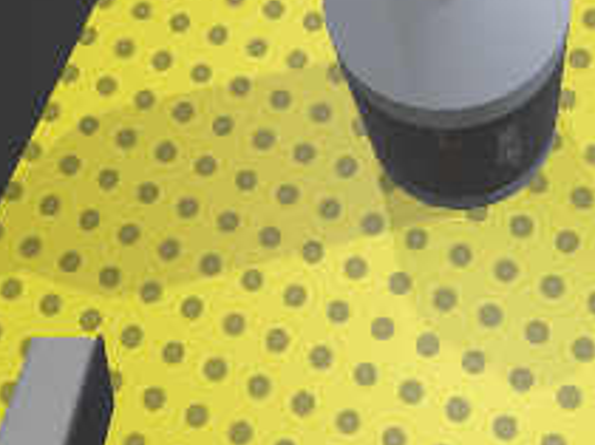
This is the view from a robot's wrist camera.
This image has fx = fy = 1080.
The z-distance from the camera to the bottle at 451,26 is 9.4 inches.
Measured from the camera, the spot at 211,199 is 14.3 inches away.
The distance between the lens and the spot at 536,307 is 13.2 inches.
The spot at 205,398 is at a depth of 13.7 inches.
